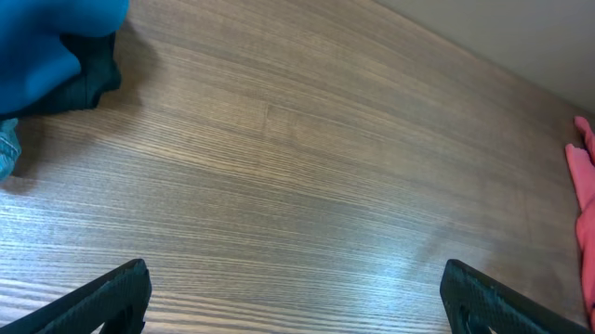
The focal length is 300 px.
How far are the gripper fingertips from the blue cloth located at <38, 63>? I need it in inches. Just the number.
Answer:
9.6
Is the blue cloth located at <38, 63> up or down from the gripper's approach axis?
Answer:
up
